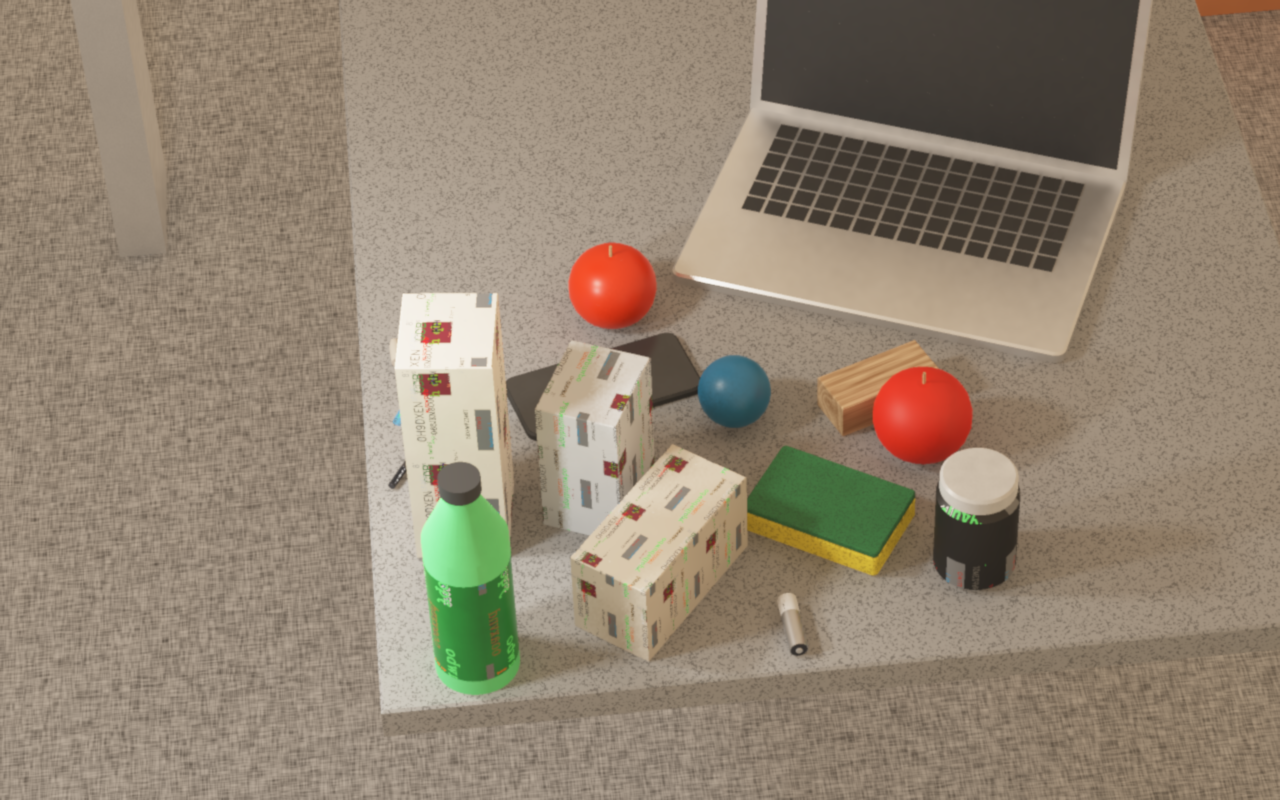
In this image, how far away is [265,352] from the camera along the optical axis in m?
3.913

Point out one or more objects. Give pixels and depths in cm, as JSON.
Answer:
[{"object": "laptop", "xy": [929, 165], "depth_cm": 281.3}, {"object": "box", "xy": [453, 398], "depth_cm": 241.4}]

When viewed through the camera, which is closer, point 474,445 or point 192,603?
point 474,445

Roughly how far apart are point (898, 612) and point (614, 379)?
0.271m

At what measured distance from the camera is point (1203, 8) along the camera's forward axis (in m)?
4.278

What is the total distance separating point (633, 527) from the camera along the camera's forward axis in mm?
2448

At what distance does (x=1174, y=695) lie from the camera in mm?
3509

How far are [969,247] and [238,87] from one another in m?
1.721

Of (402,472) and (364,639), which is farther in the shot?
(364,639)

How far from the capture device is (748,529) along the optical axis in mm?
2542

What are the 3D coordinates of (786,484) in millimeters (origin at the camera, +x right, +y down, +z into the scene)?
(111, 64, 2542)

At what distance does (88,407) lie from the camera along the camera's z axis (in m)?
3.858

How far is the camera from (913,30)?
109.64 inches

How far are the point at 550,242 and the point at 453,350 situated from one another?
39.2 cm

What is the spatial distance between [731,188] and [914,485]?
358 millimetres

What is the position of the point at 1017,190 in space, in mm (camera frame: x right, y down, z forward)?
(313, -173, 2788)

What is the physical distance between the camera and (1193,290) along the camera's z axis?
2715 millimetres
